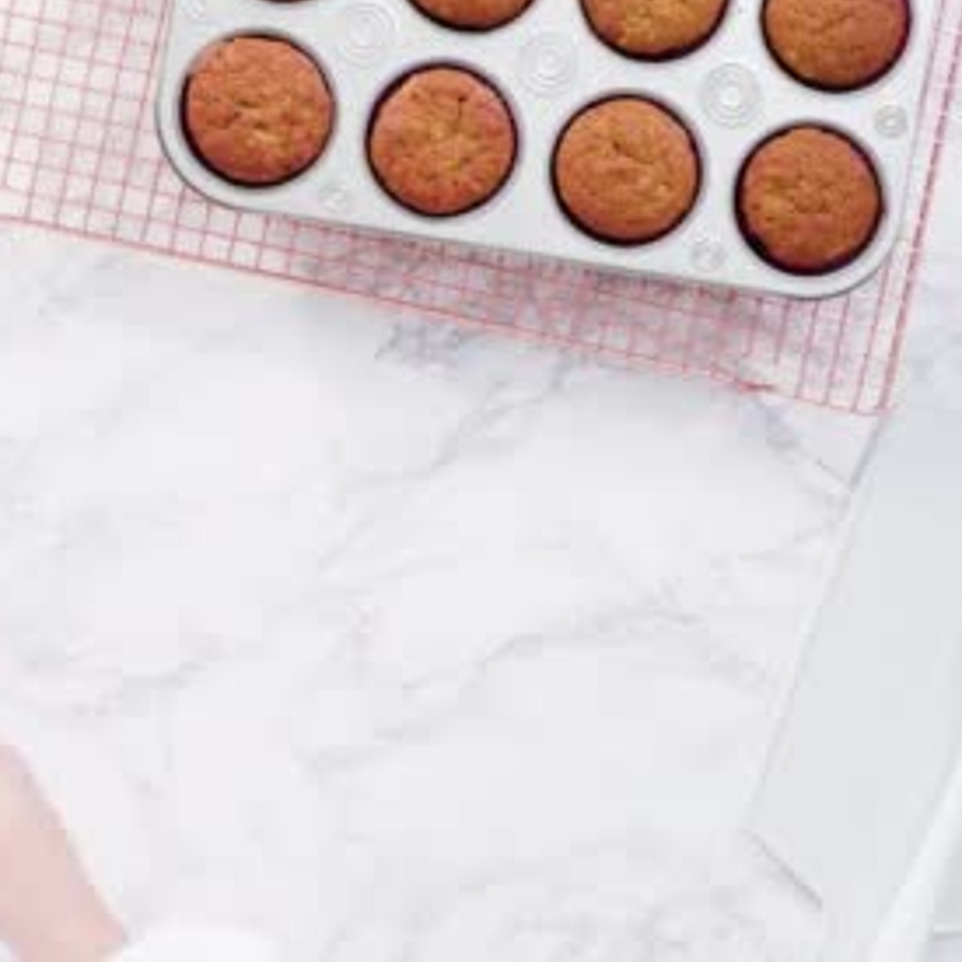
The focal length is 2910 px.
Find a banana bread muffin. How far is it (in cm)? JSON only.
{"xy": [442, 141], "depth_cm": 125.7}
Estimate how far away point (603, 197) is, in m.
1.258
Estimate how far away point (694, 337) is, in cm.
132.9
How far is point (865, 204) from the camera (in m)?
1.256
